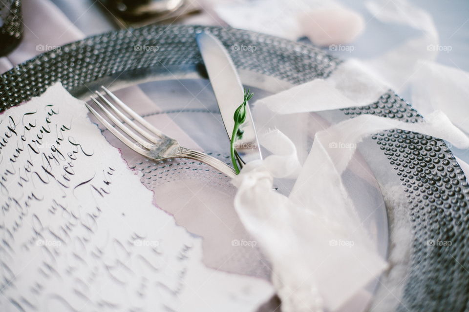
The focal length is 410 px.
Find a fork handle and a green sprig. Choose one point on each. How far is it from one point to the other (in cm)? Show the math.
Fork handle: pixel (208, 161), depth: about 28.0 cm
Green sprig: pixel (237, 124), depth: about 27.6 cm
Offset in the image plane: about 3.2 cm
Depth offset = 28.0 - 27.6 = 0.4 cm
Distance = sqrt(offset in the image plane^2 + depth offset^2) = sqrt(3.2^2 + 0.4^2) = 3.2 cm
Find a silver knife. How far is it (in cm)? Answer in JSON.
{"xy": [228, 95], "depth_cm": 30.2}
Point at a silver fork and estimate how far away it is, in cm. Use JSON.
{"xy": [147, 134], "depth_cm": 29.2}
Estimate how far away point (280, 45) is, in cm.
33.4
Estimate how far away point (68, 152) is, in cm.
27.6
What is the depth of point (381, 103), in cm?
29.8
